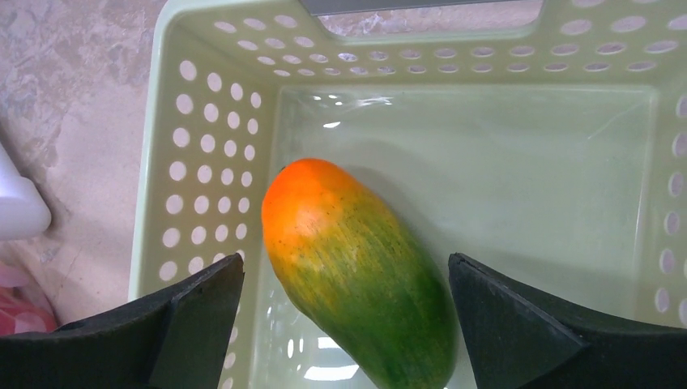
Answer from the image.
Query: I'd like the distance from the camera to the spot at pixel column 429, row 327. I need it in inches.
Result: ~5.5 in.
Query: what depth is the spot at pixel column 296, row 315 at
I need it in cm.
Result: ~20.9 cm.
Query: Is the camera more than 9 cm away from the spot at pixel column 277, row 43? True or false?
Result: True.
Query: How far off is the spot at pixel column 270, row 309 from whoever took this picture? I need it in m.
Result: ~0.216 m.
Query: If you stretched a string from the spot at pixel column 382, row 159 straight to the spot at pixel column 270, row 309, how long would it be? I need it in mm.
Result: ~114 mm.
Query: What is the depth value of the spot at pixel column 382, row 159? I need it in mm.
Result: ~193 mm.
